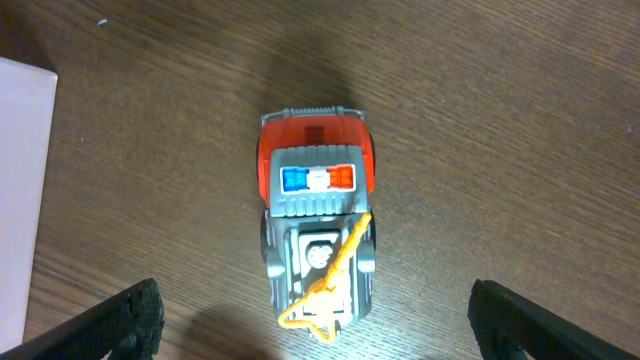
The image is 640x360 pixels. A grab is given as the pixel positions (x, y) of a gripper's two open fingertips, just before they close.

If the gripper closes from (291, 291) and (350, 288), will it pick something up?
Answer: No

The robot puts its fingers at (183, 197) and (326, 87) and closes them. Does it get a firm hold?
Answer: No

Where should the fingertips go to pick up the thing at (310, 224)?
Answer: [[251, 272], [384, 147]]

